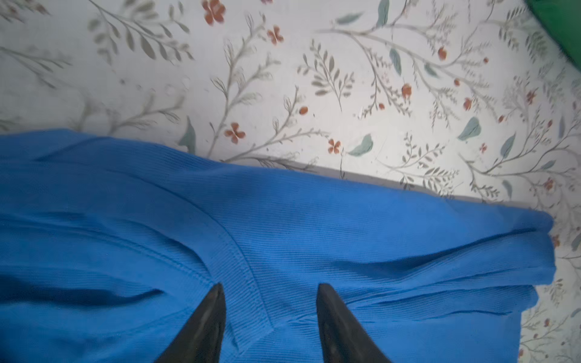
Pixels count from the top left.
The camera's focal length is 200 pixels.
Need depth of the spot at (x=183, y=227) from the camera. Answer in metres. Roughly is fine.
0.13 m

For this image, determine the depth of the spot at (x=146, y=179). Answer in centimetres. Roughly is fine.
13 cm

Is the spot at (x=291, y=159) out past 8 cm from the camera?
Yes

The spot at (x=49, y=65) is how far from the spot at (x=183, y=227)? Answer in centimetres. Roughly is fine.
12 cm

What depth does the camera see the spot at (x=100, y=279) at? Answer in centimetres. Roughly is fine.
13 cm

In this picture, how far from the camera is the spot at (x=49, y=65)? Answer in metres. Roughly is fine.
0.12 m

